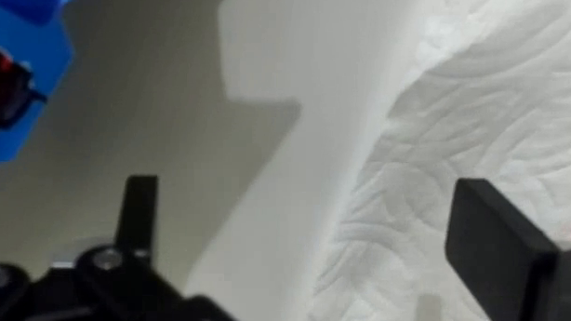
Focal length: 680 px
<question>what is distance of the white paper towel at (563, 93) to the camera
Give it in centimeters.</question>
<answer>19.5 centimeters.</answer>
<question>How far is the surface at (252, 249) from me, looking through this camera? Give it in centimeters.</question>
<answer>Depth: 20.2 centimeters.</answer>
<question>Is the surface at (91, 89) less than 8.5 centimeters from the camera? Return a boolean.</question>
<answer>false</answer>
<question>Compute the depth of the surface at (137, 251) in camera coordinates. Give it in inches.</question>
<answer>About 4.8 inches from the camera.</answer>
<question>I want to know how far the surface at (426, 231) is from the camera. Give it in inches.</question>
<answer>Maybe 8.2 inches.</answer>
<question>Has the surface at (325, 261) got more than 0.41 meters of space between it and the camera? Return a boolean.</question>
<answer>false</answer>
